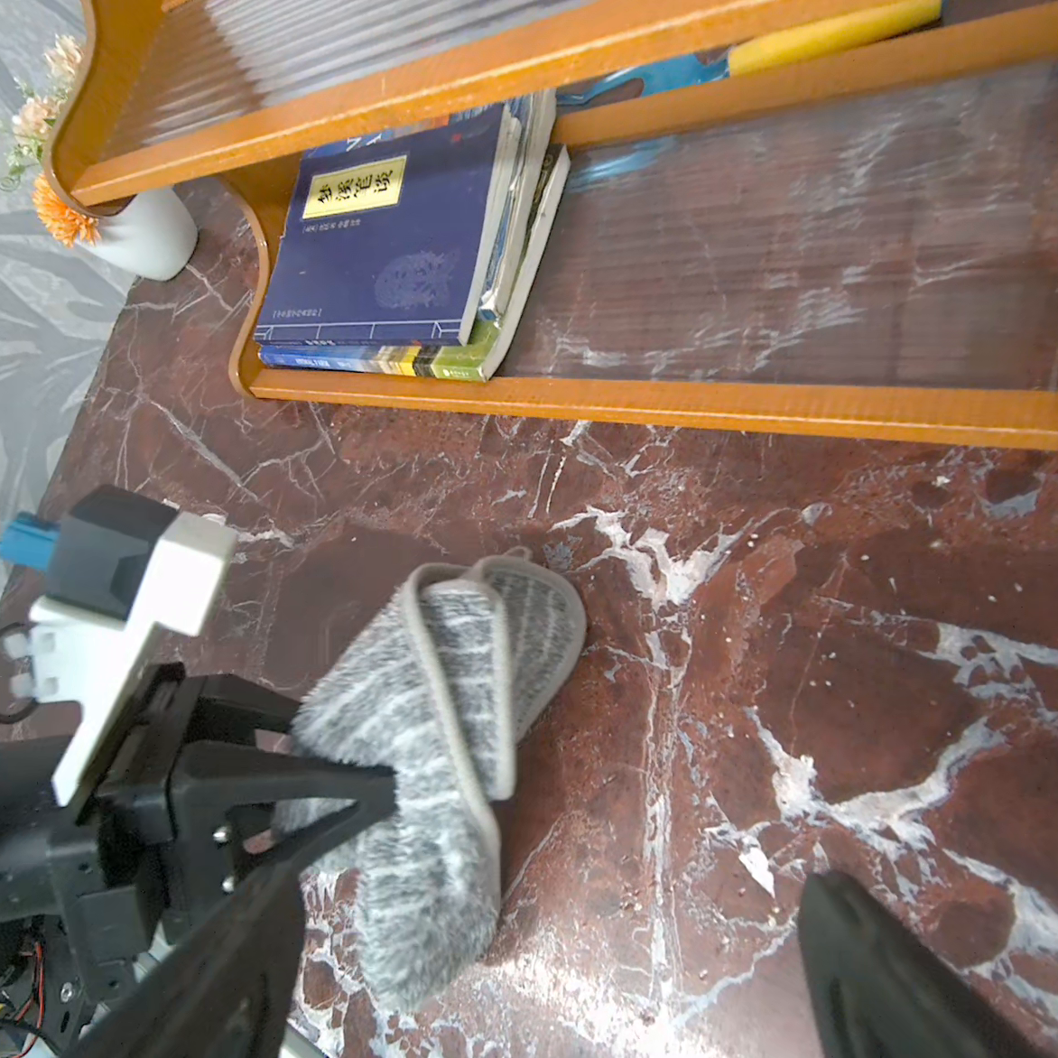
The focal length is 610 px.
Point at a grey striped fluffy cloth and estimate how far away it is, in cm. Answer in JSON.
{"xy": [454, 667], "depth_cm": 23.7}
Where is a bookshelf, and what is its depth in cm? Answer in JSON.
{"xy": [858, 261], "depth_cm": 28.8}
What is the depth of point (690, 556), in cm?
28.7
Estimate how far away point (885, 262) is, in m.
0.282
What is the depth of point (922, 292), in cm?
27.0
